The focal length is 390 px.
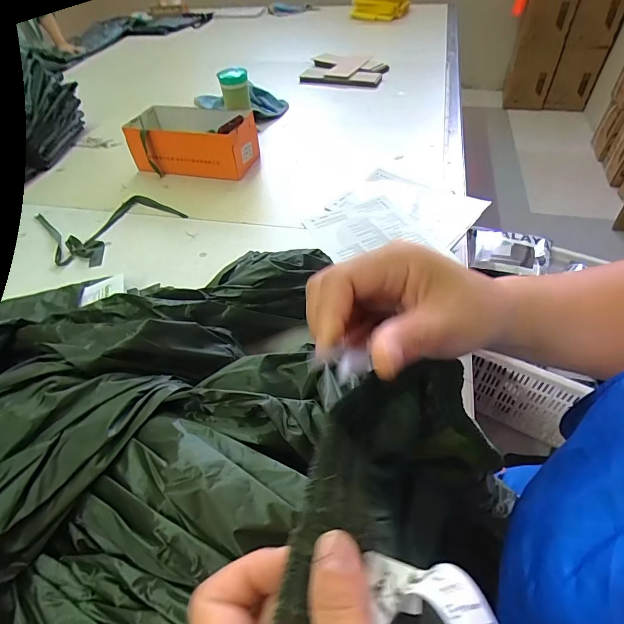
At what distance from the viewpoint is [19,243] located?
84.1cm

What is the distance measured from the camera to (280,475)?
0.32m

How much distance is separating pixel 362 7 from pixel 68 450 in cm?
231.1

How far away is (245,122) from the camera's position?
0.93m

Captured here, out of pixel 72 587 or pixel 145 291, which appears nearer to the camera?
pixel 72 587

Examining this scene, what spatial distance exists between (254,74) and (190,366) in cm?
187.6

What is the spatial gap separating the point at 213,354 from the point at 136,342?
0.09 m

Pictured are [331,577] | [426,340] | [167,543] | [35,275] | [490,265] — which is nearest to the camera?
[331,577]

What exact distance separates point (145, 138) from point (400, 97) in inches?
37.18

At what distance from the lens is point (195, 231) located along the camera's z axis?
0.82m

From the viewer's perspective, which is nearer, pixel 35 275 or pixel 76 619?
pixel 76 619

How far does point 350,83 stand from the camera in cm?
138.7

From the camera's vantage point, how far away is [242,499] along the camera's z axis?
310mm

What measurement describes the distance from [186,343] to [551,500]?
372mm

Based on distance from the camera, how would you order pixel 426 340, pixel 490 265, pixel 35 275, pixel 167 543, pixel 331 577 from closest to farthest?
pixel 331 577, pixel 426 340, pixel 167 543, pixel 35 275, pixel 490 265

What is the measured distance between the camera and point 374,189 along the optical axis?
0.84m

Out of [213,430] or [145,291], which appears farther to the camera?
[145,291]

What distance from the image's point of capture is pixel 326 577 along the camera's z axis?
14.1 centimetres

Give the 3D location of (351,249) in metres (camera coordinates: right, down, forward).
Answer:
(0.079, -0.122, 0.763)

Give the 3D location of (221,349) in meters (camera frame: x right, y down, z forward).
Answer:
(-0.111, 0.046, 0.473)

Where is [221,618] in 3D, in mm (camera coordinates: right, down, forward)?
(-33, 112, 141)

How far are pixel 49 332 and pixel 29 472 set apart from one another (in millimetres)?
209

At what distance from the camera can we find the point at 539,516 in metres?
0.18
